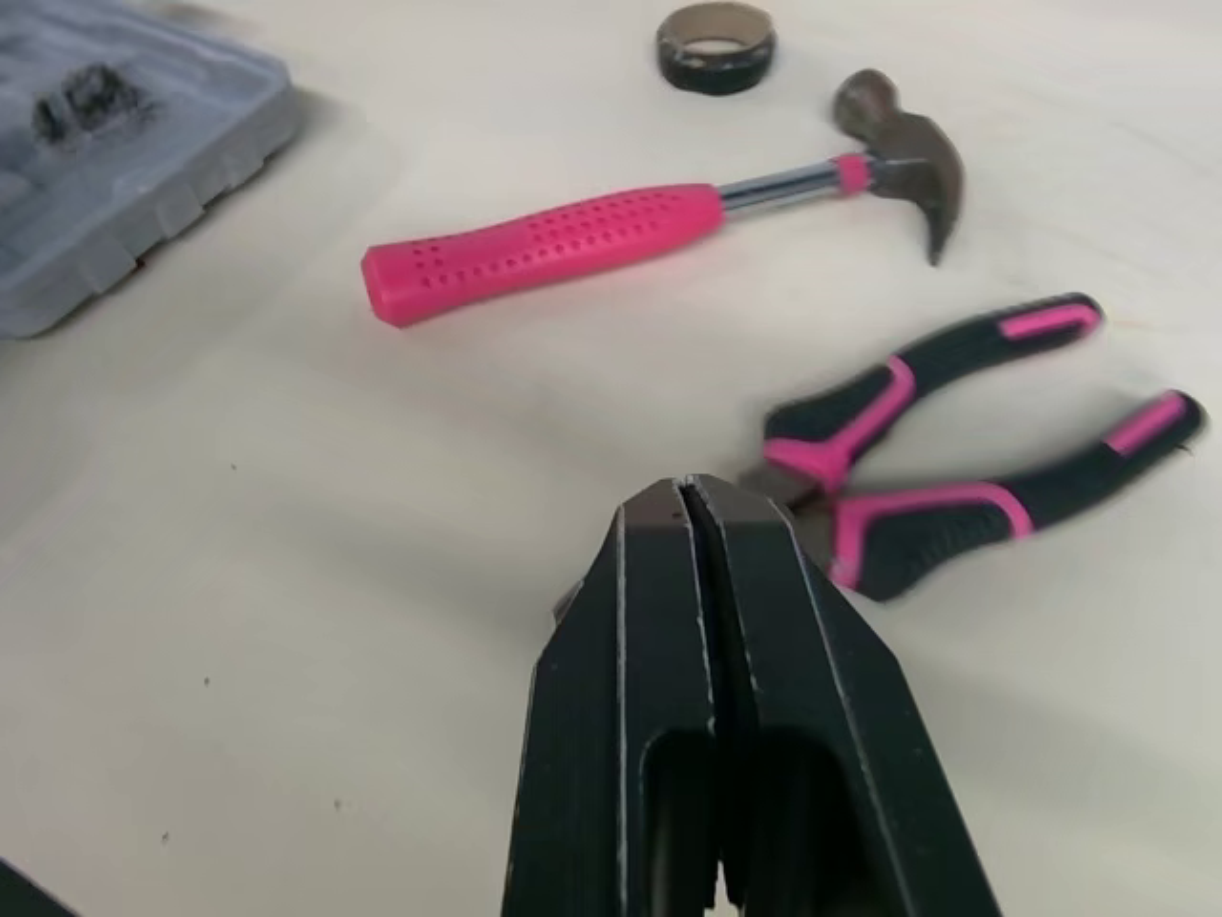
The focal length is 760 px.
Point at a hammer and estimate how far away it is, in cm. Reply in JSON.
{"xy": [422, 277], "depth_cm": 19.2}
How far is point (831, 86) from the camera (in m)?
0.258
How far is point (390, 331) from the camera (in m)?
0.197
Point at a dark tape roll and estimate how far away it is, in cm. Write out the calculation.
Pixel: (694, 67)
Endpoints: (657, 48), (774, 48)
Size in pixels = 774 − 657 = 117 px
Physical size ≈ 4.0 cm
Depth = focal length × physical size ÷ size in pixels = 760 × 4.0 ÷ 117 = 26.0 cm
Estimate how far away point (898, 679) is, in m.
0.062
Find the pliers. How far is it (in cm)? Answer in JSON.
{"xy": [875, 543], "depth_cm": 14.6}
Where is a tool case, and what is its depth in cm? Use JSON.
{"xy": [138, 119], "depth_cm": 23.5}
